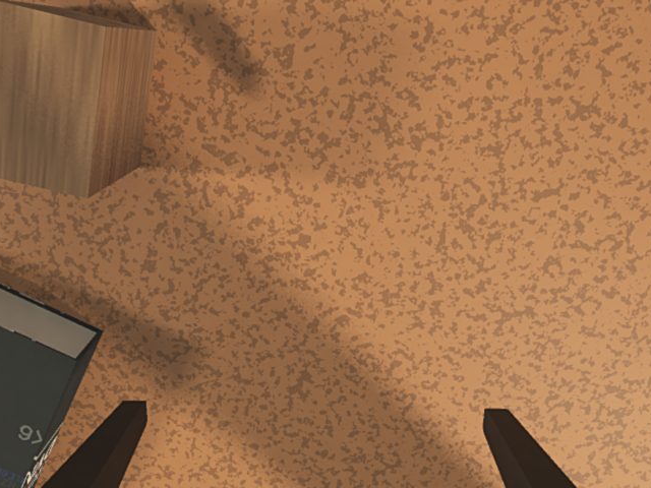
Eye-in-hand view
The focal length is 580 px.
the block @ (58, 96) camera distance (centimetres): 18.8
the spot at (145, 445) camera distance (centimetres): 30.1
the spot at (1, 204) camera distance (centimetres): 26.0
